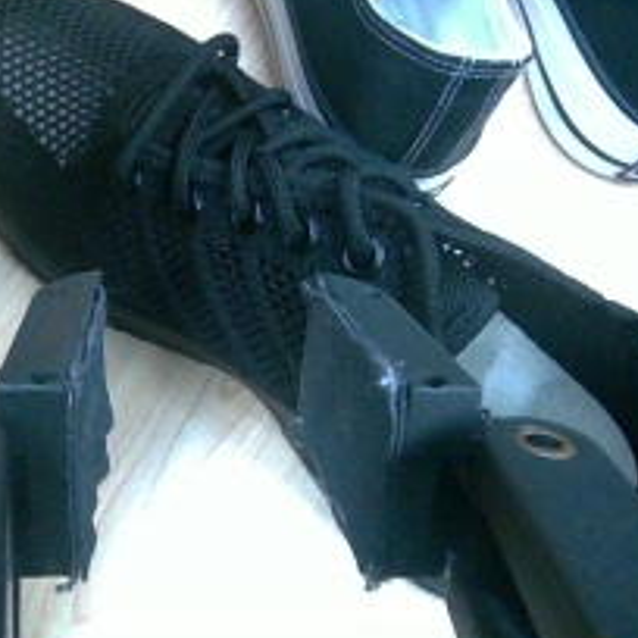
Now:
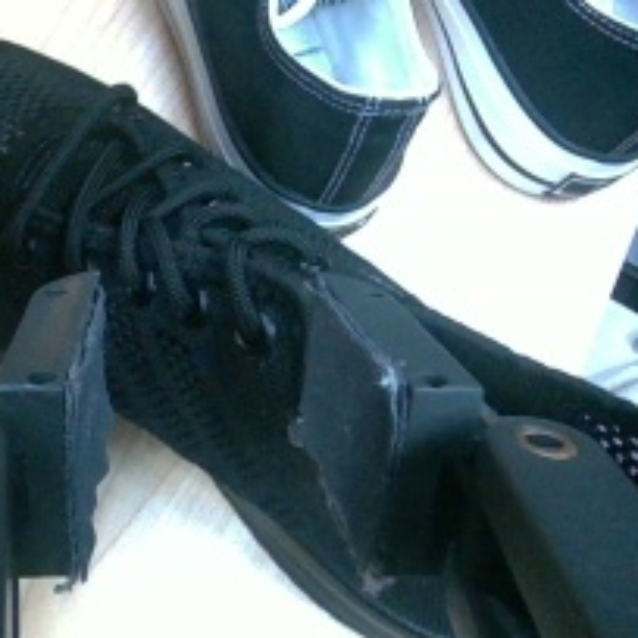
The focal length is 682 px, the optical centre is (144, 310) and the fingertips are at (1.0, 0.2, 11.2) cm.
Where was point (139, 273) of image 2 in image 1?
[248, 202]
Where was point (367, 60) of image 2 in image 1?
[449, 36]
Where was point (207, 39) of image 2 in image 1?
[295, 4]
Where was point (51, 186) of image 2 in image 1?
[159, 124]
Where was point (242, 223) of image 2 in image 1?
[342, 164]
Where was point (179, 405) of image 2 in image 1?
[274, 335]
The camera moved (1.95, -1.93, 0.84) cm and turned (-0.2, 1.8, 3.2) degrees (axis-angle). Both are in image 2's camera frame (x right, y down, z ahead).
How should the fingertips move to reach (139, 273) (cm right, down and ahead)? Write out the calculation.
In image 1: (248, 202)
Lens distortion: small
Without the rotation = (248, 202) rotated by (0.2, -1.8, -3.2) degrees = (220, 195)
Shift in x = 220 - 139 = 81 px
Pixels from centre = 220 - 144 = 76 px
Depth = (focal length · move right - pixels from centre · move ahead) / shift = (682 · 1.95 - 76 · 0.84) / 81 = (1329.9 - 63.84) / 81 = 1266.06 / 81 = 15.6 cm
Right of the camera = (x - centre x) · depth / focal length = (139 - 144) · 15.6 / 682 = -0.1 cm
Down from the camera = (y - centre y) · depth / focal length = (273 - 310) · 15.6 / 682 = -0.8 cm
Offset = (right, down, depth) - fingertips = (-0.1, -0.8, 15.6) - (1.0, 0.2, 11.2) = (-1.1, -1.0, 4.4) cm
Would the fingertips close on that exact spot? no
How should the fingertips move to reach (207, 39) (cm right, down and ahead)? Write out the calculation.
In image 1: (295, 4)
Lens distortion: small
Without the rotation = (295, 4) rotated by (0.2, -1.8, -3.2) degrees = (256, -4)
Shift in x = 256 - 207 = 49 px
Pixels from centre = 256 - 144 = 112 px
Depth = (focal length · move right - pixels from centre · move ahead) / shift = (682 · 1.95 - 112 · 0.84) / 49 = (1329.9 - 94.08) / 49 = 1235.82 / 49 = 25.2 cm
Right of the camera = (x - centre x) · depth / focal length = (207 - 144) · 25.2 / 682 = 2.3 cm
Down from the camera = (y - centre y) · depth / focal length = (39 - 310) · 25.2 / 682 = -10.0 cm
Offset = (right, down, depth) - fingertips = (2.3, -10.0, 25.2) - (1.0, 0.2, 11.2) = (1.3, -10.2, 14.0) cm
Would the fingertips close on that exact spot? no
